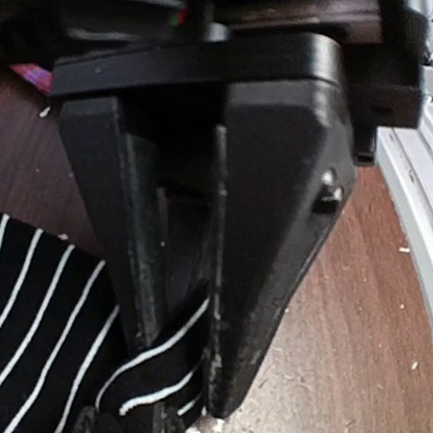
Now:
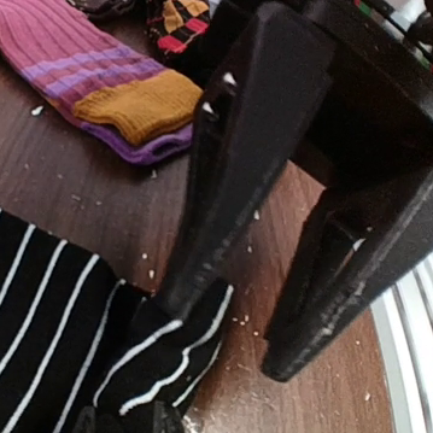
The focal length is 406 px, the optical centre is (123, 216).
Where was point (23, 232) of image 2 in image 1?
[31, 237]
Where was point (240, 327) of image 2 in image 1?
hidden
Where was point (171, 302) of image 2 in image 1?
moved
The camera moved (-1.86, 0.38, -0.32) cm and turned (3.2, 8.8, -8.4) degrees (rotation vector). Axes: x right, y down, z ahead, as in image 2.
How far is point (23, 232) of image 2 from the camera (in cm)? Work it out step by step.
In image 1: (31, 237)
Lens distortion: small
Corrected for the turn = (31, 237) rotated by (-3.2, -8.8, 8.4) degrees = (-42, 242)
Parallax in x = -42 - 23 = -65 px
Pixels from centre = -42 - 123 = -165 px
Depth = (focal length * move right - pixels from centre * move ahead) / parallax = (406 * (-1.86) - (-165) * (-0.32)) / (-65) = (-755.16 - 52.8) / (-65) = -807.96 / (-65) = 12.4 cm
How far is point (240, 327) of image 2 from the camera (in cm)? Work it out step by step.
In image 1: hidden, so can't triangulate
Estimated depth ≈ 14.2 cm
